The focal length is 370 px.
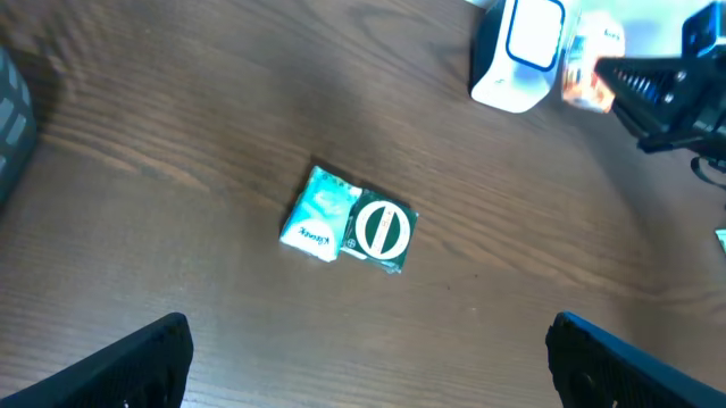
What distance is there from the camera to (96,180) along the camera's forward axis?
307 millimetres

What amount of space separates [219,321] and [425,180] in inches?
9.89

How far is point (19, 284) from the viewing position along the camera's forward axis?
275mm

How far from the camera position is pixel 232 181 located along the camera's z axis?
344 millimetres

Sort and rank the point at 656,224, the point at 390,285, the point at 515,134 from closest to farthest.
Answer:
the point at 390,285 < the point at 515,134 < the point at 656,224

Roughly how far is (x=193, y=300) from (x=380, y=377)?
0.601 ft

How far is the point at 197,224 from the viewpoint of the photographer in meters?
0.325

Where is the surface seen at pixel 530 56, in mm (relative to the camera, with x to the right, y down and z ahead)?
(192, -170, 419)

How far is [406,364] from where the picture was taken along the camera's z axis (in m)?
0.360

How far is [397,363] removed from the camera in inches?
14.06

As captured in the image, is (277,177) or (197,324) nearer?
(197,324)

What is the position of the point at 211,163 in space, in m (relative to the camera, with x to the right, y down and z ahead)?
(-0.139, -0.038, 0.341)

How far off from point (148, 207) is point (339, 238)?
165 millimetres

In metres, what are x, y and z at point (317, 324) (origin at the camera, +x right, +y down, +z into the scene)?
(-0.042, 0.111, 0.341)

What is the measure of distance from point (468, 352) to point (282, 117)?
1.020 feet

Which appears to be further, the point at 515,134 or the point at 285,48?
the point at 515,134

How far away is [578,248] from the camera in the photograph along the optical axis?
18.48 inches

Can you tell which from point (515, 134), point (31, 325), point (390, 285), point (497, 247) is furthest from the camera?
point (515, 134)

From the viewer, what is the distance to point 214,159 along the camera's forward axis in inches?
13.50

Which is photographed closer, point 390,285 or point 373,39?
point 390,285

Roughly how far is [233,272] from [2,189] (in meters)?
0.172

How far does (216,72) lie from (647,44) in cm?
58.2

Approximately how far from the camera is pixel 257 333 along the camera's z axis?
322 millimetres
